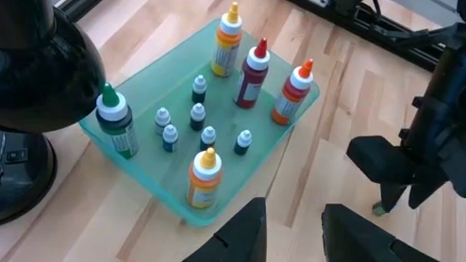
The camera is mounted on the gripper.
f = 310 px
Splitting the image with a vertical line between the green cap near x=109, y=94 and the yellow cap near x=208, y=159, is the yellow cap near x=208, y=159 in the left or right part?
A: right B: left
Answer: A
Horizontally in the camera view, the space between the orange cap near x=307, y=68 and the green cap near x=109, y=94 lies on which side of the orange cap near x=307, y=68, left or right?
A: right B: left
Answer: B
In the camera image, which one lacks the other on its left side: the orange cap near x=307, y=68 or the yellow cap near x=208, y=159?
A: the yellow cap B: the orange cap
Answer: A
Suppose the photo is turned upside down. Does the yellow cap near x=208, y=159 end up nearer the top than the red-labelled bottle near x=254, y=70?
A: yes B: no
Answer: A
